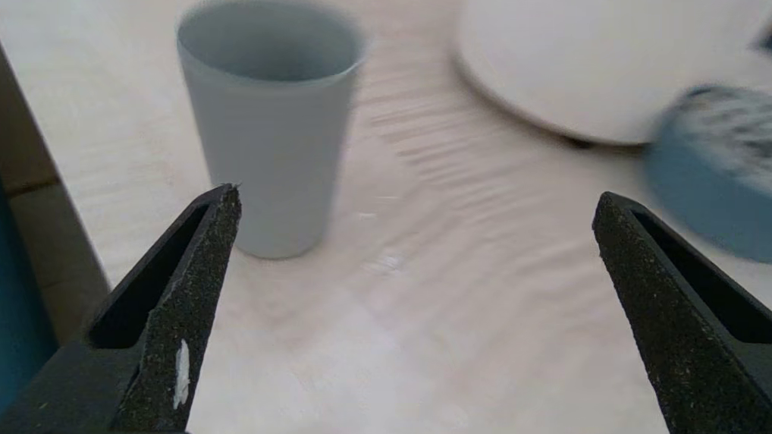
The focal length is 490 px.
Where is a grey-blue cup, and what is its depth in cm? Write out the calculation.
Position in the image: (271, 46)
Edge pixels: (201, 140), (350, 102)
Span in the image = sqrt((350 - 201)^2 + (140 - 102)^2) = 154 px
Physical span: about 6.9 cm
Distance = focal length * physical span / span in the image = 490 * 6.9 / 154 = 22.0 cm
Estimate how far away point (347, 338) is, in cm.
24.9
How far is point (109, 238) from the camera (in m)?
0.272
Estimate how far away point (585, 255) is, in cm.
30.8
